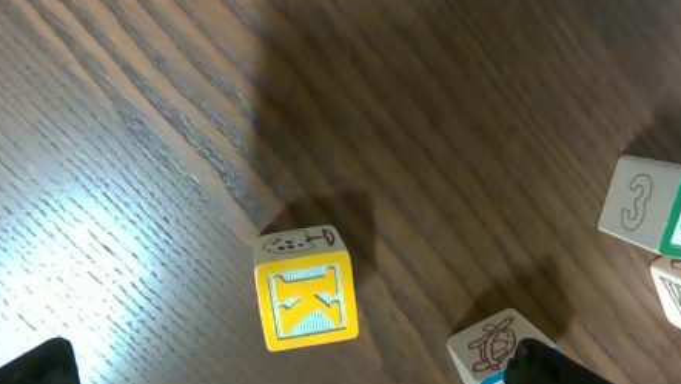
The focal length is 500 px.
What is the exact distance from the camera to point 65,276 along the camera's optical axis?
0.170m

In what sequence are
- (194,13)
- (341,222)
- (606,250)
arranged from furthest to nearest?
(606,250) → (341,222) → (194,13)

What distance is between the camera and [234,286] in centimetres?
18.2

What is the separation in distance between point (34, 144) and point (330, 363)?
0.440ft

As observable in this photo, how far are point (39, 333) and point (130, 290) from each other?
38 mm

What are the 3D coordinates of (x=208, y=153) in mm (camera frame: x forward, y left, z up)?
(170, 46, 13)

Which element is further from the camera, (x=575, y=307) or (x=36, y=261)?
(x=575, y=307)

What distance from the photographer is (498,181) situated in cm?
19.1

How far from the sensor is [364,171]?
0.181 metres

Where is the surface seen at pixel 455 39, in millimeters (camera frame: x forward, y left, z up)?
(177, -39, 53)

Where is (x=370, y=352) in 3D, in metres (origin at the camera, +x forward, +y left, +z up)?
(0.197, -0.011, -0.062)

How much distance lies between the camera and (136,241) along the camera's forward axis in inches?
6.77

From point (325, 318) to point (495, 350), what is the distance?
67mm

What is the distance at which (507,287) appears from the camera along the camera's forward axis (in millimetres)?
201

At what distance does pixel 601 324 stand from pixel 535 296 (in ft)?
0.105

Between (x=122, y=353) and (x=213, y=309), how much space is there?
0.039 metres

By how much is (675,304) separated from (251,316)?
16.3 centimetres

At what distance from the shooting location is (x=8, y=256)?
165 mm

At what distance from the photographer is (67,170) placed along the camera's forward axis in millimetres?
163

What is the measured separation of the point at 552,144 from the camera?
0.191 m

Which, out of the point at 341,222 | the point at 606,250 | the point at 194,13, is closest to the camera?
the point at 194,13

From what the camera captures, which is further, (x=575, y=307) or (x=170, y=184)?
(x=575, y=307)

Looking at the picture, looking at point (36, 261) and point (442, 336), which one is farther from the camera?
point (442, 336)
